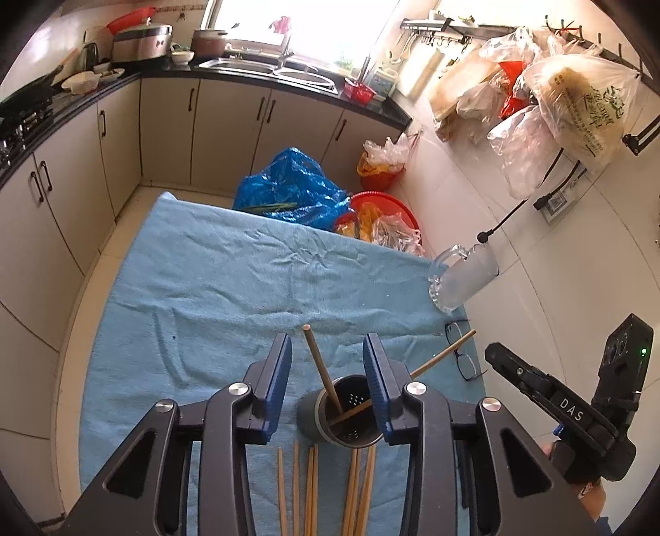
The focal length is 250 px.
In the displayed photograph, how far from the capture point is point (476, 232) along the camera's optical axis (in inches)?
26.95

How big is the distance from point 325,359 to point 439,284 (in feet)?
1.004

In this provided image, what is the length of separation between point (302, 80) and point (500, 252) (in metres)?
1.207

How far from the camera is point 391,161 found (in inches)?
40.58

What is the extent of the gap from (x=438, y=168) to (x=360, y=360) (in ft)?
2.768

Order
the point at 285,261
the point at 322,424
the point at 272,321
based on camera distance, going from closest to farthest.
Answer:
the point at 322,424 < the point at 272,321 < the point at 285,261

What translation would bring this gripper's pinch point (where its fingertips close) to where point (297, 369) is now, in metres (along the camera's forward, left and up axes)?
(0.204, 0.042, -0.096)

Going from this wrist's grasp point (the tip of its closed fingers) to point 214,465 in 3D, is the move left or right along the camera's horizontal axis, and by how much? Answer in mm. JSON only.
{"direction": "left", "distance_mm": 28}

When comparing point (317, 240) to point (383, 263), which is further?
point (383, 263)

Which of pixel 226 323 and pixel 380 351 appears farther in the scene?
pixel 226 323

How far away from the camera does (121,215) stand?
1081mm

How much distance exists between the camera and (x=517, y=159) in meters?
0.460

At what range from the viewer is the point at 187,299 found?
32.5 cm

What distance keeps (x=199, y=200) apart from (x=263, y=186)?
86.9 cm

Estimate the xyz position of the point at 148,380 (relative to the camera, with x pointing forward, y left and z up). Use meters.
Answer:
(0.240, 0.226, -0.133)

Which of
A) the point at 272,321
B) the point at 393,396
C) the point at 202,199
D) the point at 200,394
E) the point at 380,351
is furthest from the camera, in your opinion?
the point at 202,199

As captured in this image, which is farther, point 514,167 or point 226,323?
point 514,167

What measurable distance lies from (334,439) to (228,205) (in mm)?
1435

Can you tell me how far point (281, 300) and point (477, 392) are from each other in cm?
43.5

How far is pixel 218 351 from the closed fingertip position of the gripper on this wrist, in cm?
23.7

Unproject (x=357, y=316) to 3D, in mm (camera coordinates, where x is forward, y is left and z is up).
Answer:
(422, -50, -70)

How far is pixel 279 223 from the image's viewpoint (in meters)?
0.477

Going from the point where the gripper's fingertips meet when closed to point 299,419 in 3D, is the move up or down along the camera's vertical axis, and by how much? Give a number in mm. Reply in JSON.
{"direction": "down", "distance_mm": 148}

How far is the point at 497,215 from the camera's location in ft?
1.986

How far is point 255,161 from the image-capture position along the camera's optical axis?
1.254 meters

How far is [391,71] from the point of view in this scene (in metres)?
1.158

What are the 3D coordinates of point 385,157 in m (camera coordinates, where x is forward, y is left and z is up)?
(1.029, -0.257, 0.524)
